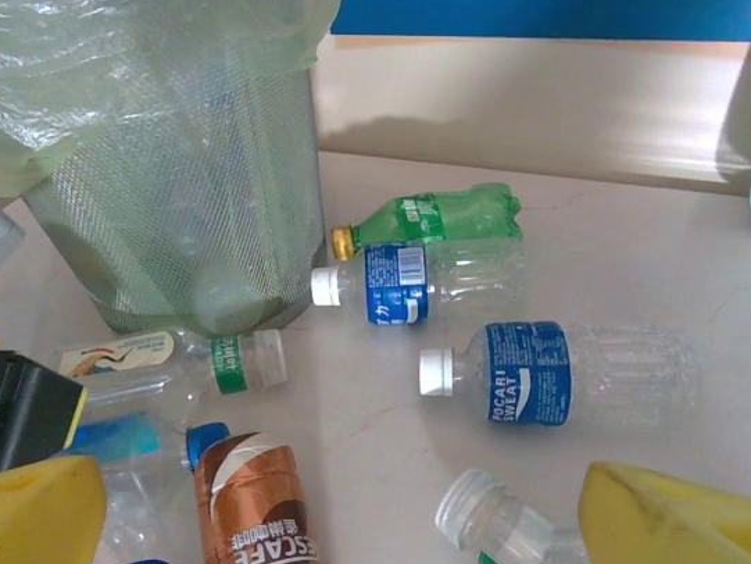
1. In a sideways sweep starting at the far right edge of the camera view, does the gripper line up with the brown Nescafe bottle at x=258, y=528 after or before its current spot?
after
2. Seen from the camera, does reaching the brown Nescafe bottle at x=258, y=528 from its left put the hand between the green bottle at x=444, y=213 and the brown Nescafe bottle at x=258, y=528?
no
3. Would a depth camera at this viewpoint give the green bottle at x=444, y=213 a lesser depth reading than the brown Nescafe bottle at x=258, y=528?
no
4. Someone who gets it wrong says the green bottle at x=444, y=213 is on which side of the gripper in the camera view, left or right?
left
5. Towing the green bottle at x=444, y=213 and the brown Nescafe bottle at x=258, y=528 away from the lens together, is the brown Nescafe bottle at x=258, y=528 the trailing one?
yes
